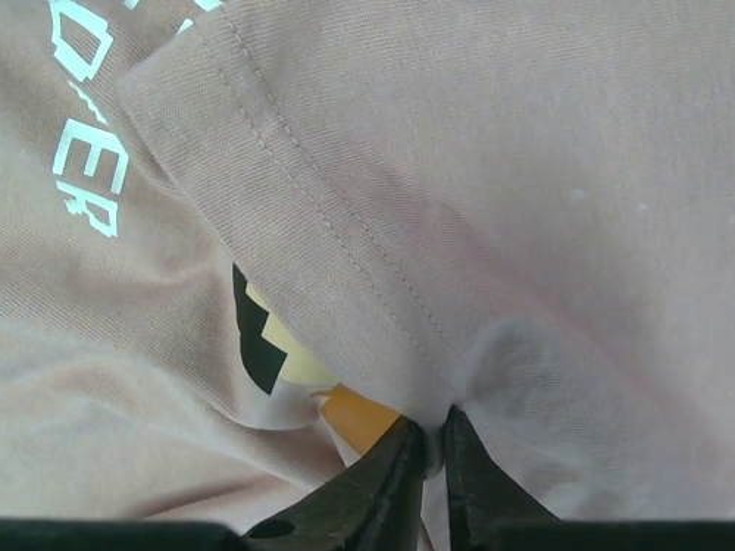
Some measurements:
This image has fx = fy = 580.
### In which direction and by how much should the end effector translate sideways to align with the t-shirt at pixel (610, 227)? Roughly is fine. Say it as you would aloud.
four centimetres right

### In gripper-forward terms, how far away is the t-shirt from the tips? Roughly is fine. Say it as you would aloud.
three centimetres

